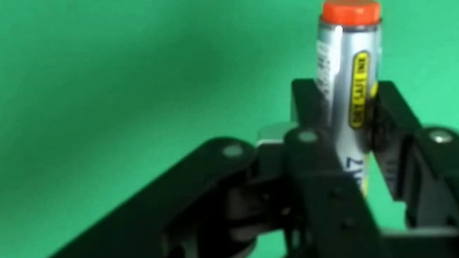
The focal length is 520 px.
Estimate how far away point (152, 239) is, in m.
0.092
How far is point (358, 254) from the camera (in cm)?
8.0
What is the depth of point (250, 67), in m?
0.272
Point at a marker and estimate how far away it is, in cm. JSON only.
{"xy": [352, 46], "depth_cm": 15.1}
